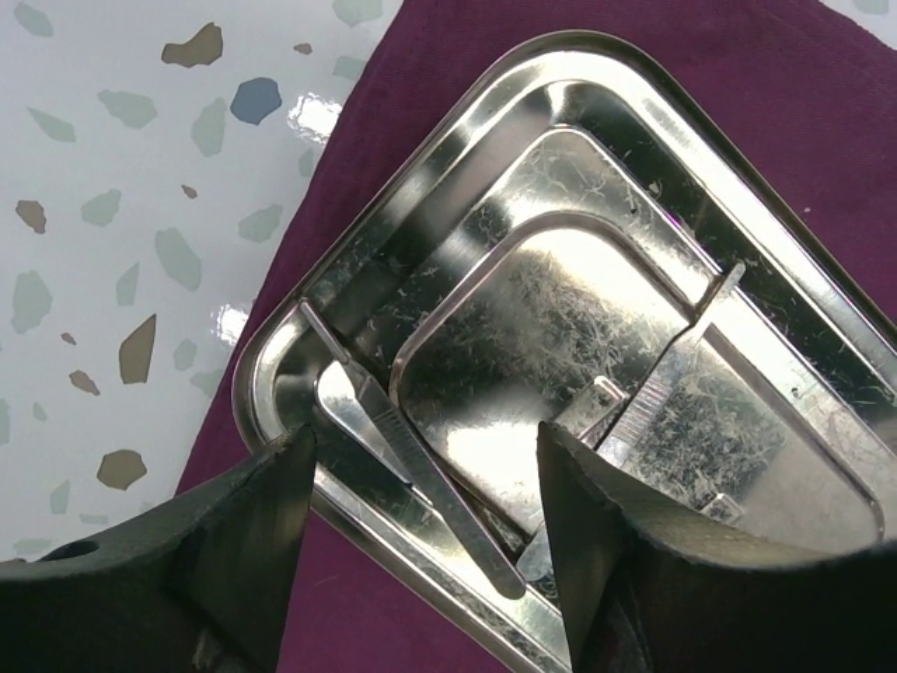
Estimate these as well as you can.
left/right shift for the thin silver instrument seen at column 412, row 452:
7 millimeters left.
the cloth seen at column 795, row 83 ahead of fingertips along the tool axis:
74 millimeters.
the thin silver instrument seen at column 412, row 452 approach-axis distance ahead of gripper:
14 millimeters.
the cloth seen at column 795, row 83 left-right offset from the jaws:
104 millimeters right.
